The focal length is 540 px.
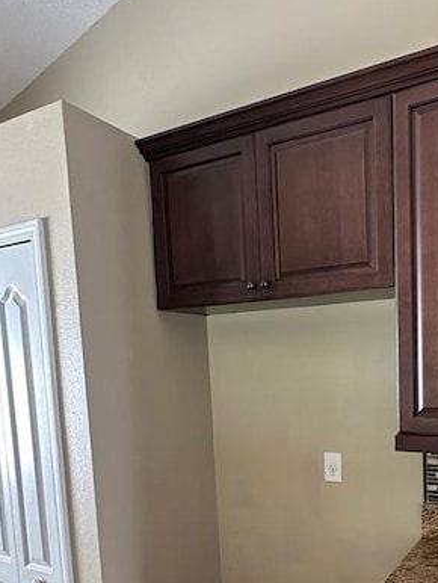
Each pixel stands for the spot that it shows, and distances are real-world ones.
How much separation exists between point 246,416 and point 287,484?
1.17 ft

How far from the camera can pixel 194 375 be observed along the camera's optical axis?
2.45m

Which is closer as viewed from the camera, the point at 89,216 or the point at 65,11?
the point at 89,216

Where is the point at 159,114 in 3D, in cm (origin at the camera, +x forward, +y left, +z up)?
(280, 23, 75)

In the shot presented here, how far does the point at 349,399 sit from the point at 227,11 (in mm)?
1681

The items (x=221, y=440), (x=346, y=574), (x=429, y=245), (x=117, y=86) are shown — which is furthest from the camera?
(x=117, y=86)

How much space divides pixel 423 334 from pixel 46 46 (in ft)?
8.23

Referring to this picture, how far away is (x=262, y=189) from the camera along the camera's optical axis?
1.99 m

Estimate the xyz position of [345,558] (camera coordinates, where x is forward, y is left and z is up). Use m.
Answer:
(2.02, -0.52, -1.10)

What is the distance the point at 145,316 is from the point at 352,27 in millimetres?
1322

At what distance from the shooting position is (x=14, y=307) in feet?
7.22

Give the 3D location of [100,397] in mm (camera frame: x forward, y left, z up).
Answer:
(1999, 411, -398)

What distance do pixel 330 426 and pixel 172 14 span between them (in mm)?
1922

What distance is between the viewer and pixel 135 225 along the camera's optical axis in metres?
2.28

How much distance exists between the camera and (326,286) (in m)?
1.79

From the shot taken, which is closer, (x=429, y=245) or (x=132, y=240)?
(x=429, y=245)

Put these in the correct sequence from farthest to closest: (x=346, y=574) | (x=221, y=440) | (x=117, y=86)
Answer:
(x=117, y=86) > (x=221, y=440) > (x=346, y=574)

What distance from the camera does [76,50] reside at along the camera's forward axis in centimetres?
319

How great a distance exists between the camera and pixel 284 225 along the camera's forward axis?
1.92 metres

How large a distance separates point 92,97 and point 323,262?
5.85ft

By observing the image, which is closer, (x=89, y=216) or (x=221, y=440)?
(x=89, y=216)

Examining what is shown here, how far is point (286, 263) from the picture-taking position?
1900 millimetres

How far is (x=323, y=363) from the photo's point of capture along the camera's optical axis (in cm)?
215
